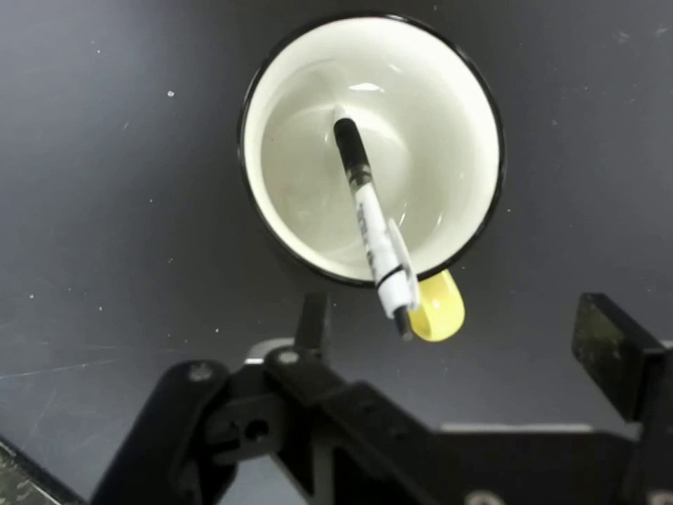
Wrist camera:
Is distance camera to the spot at (221, 138) smaller than 60 cm?
A. No B. Yes
Answer: B
Is distance camera to the spot at (58, 124) smaller than 50 cm?
A. Yes B. No
Answer: A
Is distance camera to the spot at (125, 128) smaller than 59 cm?
A. No B. Yes
Answer: B
Is distance camera to the spot at (134, 308) smaller than 60 cm?
A. Yes B. No
Answer: A
